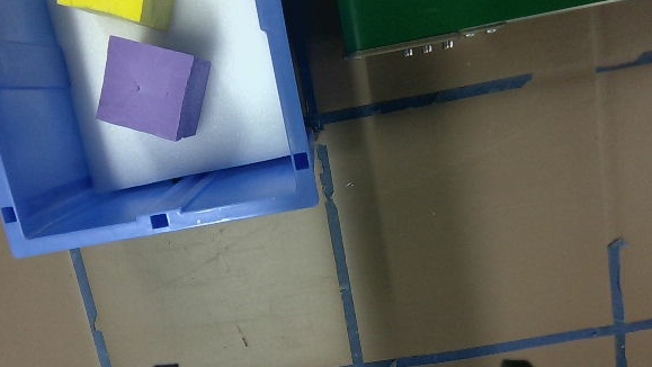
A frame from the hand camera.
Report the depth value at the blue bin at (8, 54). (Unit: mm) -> 347 mm
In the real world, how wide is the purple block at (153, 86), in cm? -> 7.3 cm
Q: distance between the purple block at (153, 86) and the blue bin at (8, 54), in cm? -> 9.7 cm
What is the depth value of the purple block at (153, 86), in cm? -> 35.6 cm
